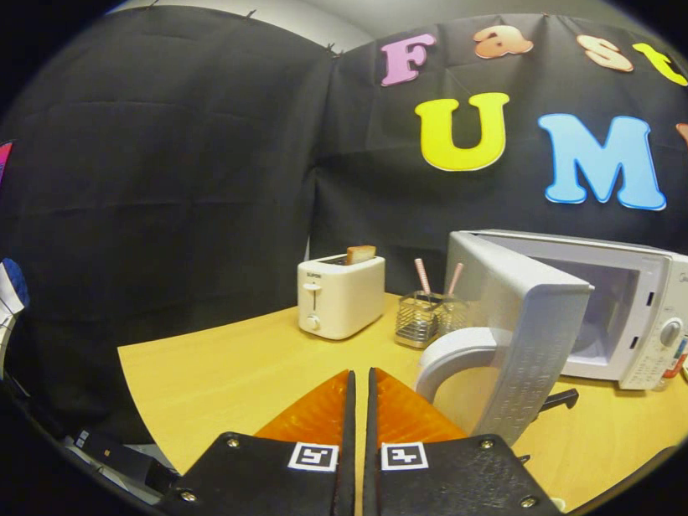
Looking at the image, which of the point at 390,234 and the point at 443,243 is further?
the point at 390,234

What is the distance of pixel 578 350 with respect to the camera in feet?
0.966

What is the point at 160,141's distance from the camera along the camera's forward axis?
2.019ft

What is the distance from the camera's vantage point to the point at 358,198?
3.065 ft

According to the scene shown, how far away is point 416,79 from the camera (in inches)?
30.09

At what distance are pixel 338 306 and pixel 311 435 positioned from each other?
16.32 inches

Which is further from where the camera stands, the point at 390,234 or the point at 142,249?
the point at 390,234

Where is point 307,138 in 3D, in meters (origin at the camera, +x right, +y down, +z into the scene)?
(-0.156, -0.547, 0.999)

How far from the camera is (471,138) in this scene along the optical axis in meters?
0.658

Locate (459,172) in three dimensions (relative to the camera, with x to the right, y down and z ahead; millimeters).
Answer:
(322, -283, 694)

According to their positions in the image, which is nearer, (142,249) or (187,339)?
(187,339)

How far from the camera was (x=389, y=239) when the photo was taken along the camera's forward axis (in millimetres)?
868

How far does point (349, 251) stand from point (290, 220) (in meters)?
0.515

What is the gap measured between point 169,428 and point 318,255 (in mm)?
916

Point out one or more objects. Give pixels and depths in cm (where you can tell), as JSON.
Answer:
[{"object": "white microwave", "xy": [654, 282]}, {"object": "white toaster", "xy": [339, 295], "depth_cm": 49.1}, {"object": "wire basket", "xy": [423, 320]}, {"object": "wooden table", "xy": [218, 370], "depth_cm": 36.0}]

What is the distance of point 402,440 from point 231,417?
0.871 feet

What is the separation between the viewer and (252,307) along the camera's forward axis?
0.927 metres

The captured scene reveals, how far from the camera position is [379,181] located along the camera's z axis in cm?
87.6
